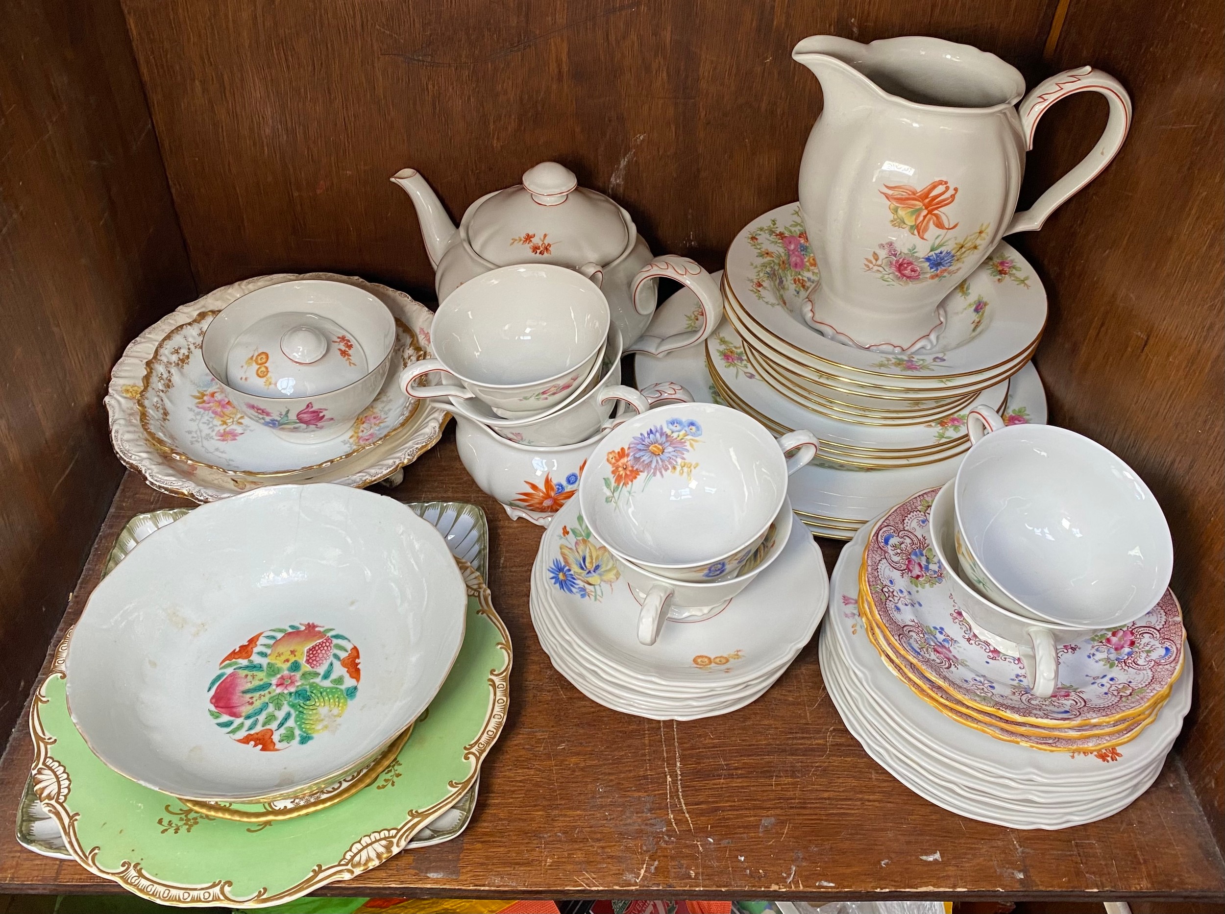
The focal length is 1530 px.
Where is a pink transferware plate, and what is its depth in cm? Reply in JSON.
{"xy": [992, 671], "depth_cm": 75.0}
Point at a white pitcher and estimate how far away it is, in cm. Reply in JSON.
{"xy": [921, 175], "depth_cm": 76.3}
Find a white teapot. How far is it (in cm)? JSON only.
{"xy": [562, 243], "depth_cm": 88.2}
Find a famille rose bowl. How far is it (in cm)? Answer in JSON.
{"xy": [265, 642], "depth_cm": 79.2}
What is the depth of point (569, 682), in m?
0.801
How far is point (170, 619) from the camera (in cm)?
78.3
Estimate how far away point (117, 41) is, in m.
0.882
